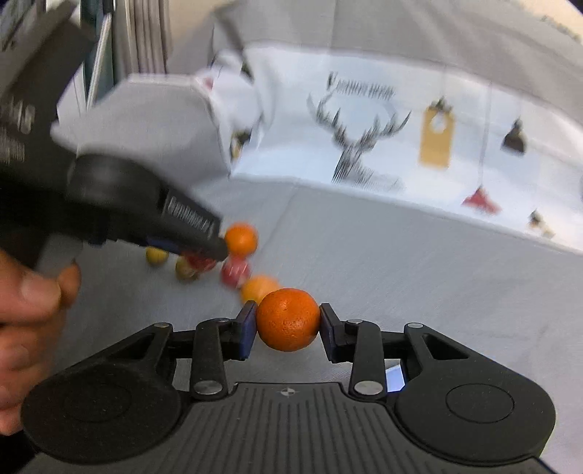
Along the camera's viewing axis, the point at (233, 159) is 469 mm out.
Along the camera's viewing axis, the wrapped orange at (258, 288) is 237 mm out.
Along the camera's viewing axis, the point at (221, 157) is 433 mm out.
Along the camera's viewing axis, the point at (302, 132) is 497 mm out.
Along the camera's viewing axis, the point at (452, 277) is 283 mm out.
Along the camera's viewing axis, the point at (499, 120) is 366 mm out.
